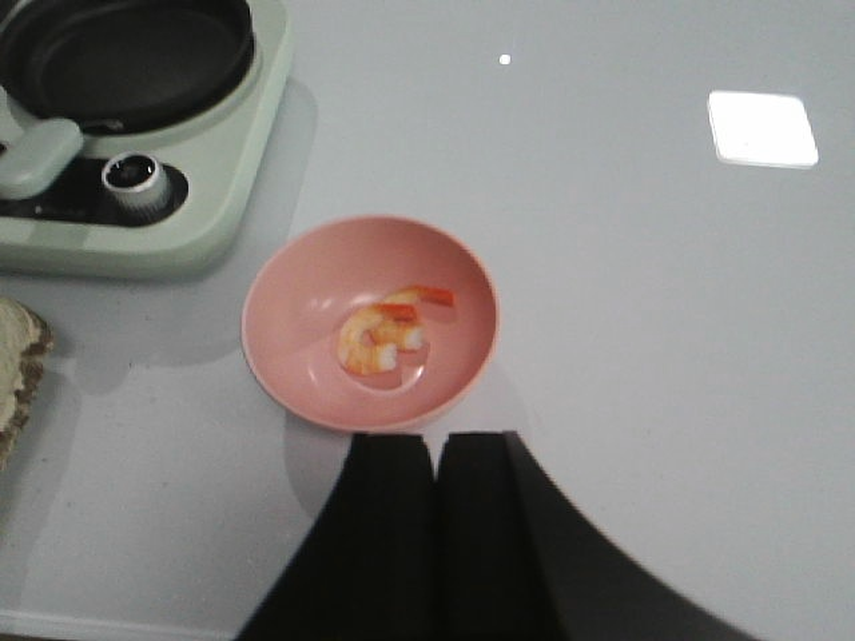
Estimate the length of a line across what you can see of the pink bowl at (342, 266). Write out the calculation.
True size ≈ 13.2 cm
Edges: (242, 323), (497, 323)
Apparent size = 497 − 242 = 255 px
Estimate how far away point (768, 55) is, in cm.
54.6
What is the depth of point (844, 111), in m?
0.508
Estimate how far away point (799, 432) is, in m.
0.367
